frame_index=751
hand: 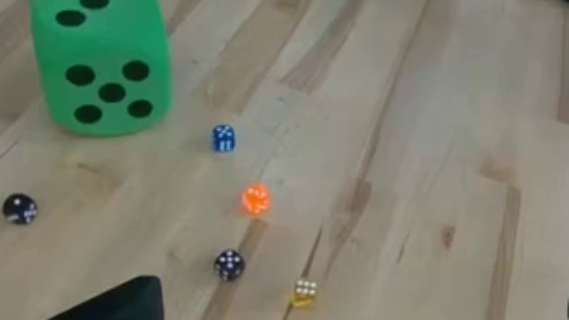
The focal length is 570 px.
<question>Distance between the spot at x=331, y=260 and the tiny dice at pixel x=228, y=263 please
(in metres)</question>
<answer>0.068</answer>
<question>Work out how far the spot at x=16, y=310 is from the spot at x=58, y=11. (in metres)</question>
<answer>0.177</answer>
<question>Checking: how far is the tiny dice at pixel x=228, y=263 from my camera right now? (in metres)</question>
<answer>0.335</answer>
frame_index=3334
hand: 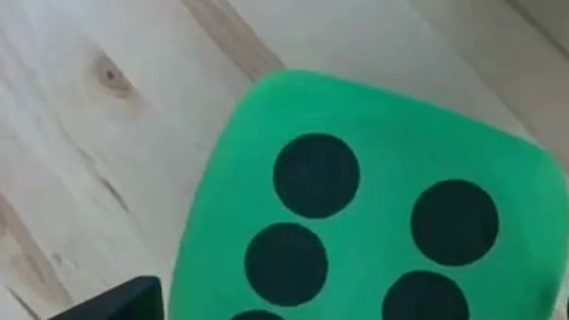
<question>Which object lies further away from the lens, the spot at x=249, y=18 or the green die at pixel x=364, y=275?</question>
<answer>spot at x=249, y=18</answer>
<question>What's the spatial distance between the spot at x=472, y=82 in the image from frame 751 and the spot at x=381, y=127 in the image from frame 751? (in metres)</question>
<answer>0.113</answer>
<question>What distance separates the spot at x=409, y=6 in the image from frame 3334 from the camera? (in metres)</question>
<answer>0.191</answer>
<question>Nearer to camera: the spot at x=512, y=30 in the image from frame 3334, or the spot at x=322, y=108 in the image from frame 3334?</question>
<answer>spot at x=322, y=108 in the image from frame 3334</answer>
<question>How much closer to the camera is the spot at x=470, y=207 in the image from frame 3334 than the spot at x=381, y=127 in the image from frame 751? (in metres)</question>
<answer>0.336</answer>
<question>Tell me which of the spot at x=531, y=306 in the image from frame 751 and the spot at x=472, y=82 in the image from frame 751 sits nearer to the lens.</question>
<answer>spot at x=531, y=306 in the image from frame 751</answer>
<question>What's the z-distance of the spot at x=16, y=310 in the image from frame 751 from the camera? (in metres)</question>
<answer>0.314</answer>
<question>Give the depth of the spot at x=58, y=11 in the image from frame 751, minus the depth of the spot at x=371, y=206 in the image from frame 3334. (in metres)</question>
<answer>0.247</answer>
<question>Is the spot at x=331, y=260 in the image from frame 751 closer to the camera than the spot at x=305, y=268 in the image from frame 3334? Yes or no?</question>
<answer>no</answer>
